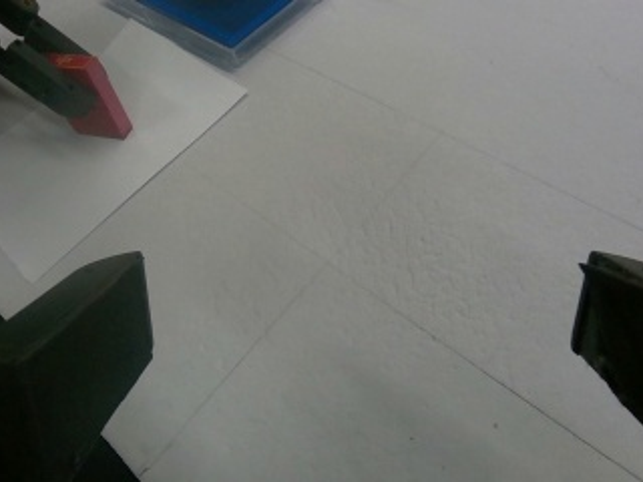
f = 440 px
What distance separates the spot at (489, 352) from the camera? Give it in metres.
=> The spot at (489, 352) sits 0.167 metres from the camera.
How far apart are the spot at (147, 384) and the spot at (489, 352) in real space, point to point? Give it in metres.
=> Measured in 3D, the distance from the spot at (147, 384) to the spot at (489, 352) is 0.134 metres.
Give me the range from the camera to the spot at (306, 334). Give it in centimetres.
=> From the lens, the spot at (306, 334) is about 17.7 centimetres away.
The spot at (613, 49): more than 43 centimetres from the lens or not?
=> no
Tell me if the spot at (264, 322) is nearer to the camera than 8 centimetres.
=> no
